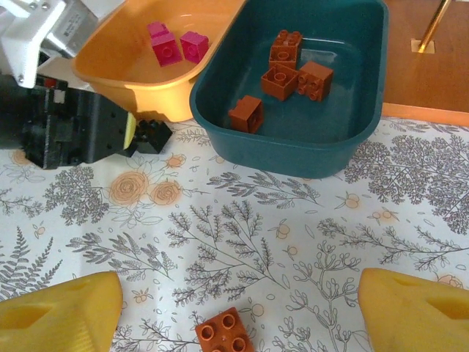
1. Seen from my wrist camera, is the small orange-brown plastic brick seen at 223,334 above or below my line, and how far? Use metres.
down by 0.108
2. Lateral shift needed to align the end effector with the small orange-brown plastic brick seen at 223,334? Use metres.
left by 0.009
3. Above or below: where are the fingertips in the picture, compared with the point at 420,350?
above
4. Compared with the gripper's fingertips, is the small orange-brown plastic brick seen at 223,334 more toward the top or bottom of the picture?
bottom
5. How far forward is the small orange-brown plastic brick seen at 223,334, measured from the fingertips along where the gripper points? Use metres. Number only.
0.061
